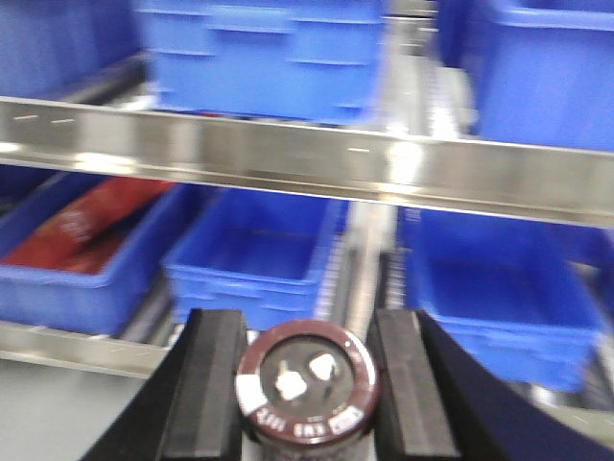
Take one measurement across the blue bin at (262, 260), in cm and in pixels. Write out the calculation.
True size ≈ 34.9 cm
Edge pixels: (171, 250), (326, 268)
Size in pixels = √((326 - 171)² + (268 - 250)²) = 156 px
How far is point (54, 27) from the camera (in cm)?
69.4
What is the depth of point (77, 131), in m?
0.653
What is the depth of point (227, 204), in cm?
135.9
